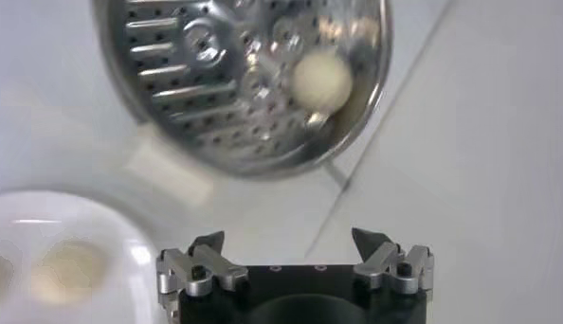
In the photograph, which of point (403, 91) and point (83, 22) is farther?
point (403, 91)

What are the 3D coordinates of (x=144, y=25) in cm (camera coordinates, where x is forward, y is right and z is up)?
(30.4, -13.5, 13.5)

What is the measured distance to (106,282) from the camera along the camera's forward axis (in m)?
0.437

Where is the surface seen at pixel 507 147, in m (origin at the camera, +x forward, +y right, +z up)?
(0.573, 0.414, 0.027)

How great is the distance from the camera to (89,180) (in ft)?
1.390

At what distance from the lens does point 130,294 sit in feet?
1.476

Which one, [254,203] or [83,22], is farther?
[254,203]

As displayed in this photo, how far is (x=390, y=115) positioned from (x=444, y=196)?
190mm

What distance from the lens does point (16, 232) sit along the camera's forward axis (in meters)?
0.384

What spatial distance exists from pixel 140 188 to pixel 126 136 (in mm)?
77

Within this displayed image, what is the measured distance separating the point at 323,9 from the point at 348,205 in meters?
0.365

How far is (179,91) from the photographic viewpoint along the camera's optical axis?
0.327 metres

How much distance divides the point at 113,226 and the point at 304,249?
330mm

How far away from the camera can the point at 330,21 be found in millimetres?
398

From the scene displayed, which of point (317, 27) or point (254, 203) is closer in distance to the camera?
point (317, 27)

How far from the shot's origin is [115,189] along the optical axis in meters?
0.438

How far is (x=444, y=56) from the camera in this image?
630 millimetres

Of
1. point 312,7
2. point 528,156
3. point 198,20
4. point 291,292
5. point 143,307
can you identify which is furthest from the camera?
point 528,156

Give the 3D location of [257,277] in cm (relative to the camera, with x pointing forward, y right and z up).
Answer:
(15.6, -1.2, -5.8)

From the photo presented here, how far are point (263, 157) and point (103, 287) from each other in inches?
11.81

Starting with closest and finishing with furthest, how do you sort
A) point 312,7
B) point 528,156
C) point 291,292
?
point 291,292 < point 312,7 < point 528,156

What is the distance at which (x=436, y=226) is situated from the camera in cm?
60.4

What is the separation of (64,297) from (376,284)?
0.451m
